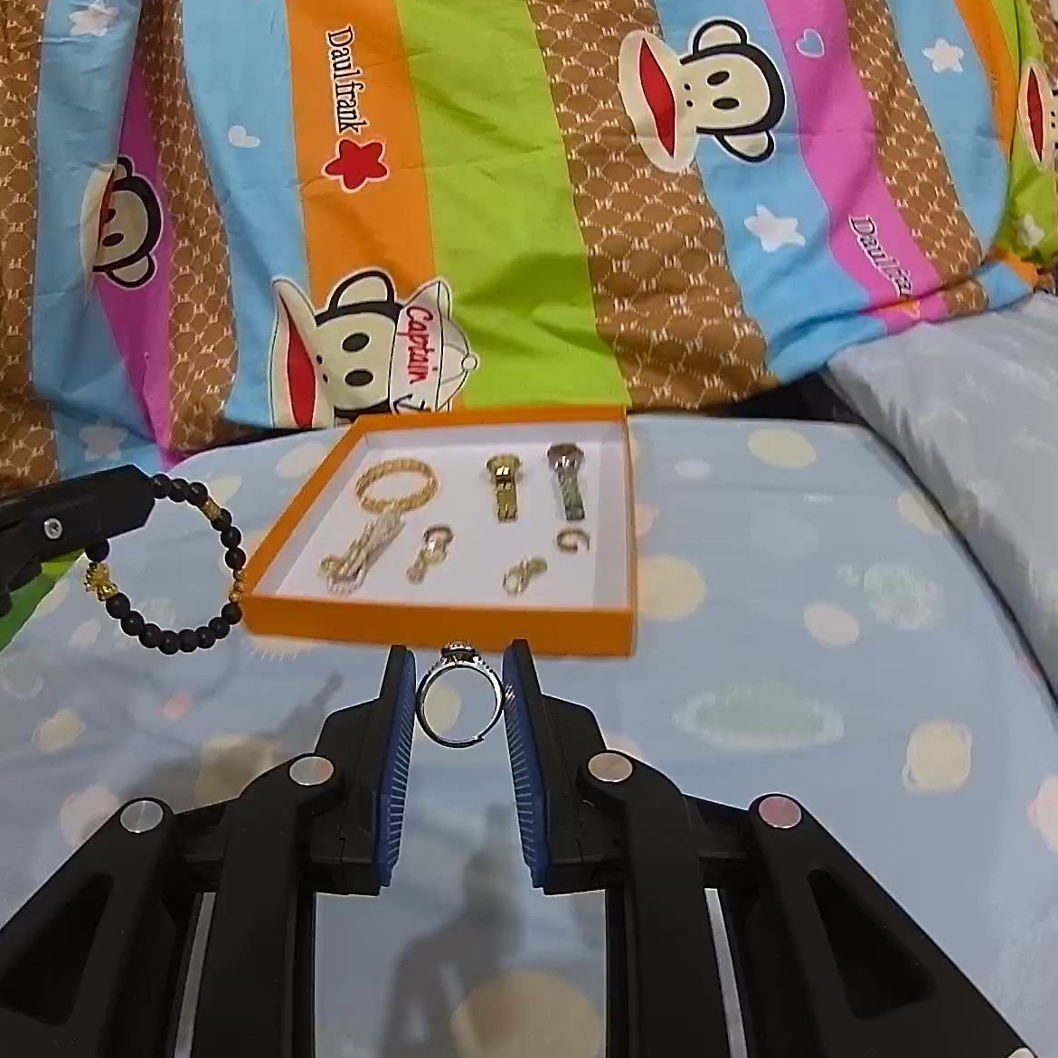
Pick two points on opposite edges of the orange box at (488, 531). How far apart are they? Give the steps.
Physical size ~ 21.7 cm
Edges: (269, 531), (634, 531)
Size in pixels = 634 - 269 = 365 px
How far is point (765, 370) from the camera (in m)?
0.417
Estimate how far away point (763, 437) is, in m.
0.368
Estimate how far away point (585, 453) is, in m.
0.388
